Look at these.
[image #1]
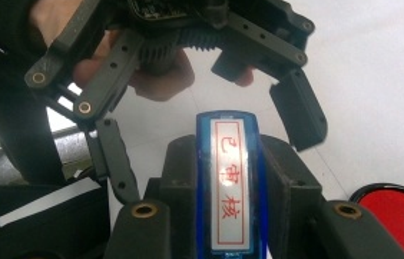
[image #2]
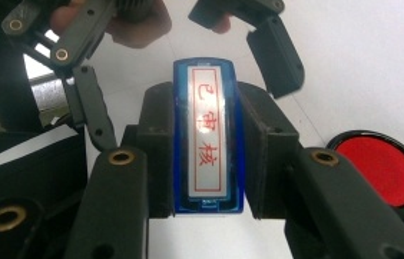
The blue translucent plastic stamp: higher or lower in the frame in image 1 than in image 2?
Lower.
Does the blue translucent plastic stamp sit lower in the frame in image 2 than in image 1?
No.
